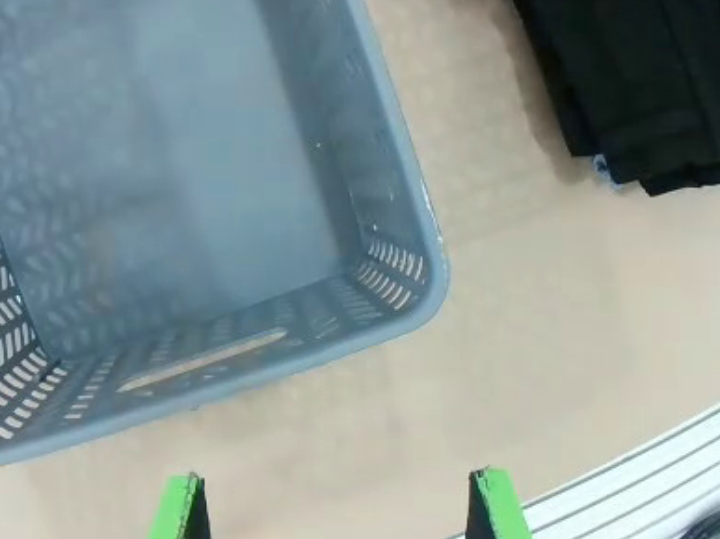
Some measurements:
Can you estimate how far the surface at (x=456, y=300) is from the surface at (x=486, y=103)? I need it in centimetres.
Roughly 11.9 centimetres.
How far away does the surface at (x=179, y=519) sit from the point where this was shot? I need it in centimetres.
Roughly 12.0 centimetres.
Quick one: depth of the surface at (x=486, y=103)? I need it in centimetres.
Roughly 38.8 centimetres.
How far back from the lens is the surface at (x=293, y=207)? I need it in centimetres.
Roughly 37.5 centimetres.
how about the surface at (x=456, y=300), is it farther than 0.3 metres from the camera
Yes.
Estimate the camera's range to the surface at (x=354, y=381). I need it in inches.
Roughly 15.6 inches.
